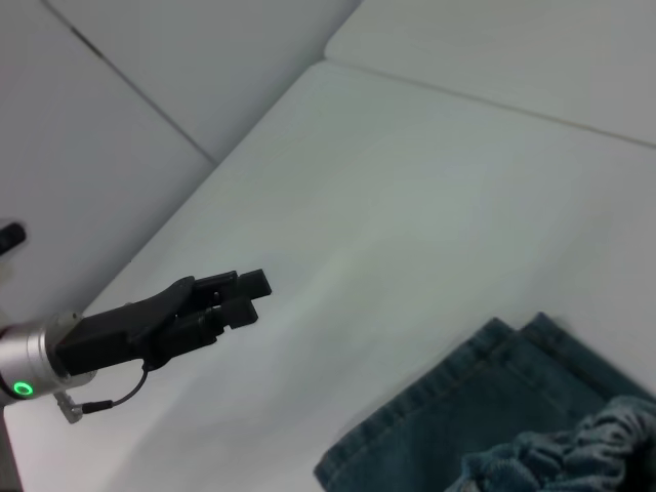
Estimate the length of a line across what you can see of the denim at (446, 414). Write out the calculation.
Physical size ≈ 19.2 cm
Opposite edges: (316, 474), (588, 350)
Size in the image = √((588 - 316)² + (474 - 350)²) = 299 px
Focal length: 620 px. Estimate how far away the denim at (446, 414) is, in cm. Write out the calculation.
Distance from the camera = focal length × physical size / size in the image = 620 × 19.2 / 299 = 39.8 cm
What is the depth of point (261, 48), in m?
0.787
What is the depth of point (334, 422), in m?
0.469
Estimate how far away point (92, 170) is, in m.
0.729
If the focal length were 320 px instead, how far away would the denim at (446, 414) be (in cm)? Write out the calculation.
Distance from the camera = focal length × physical size / size in the image = 320 × 19.2 / 299 = 20.5 cm
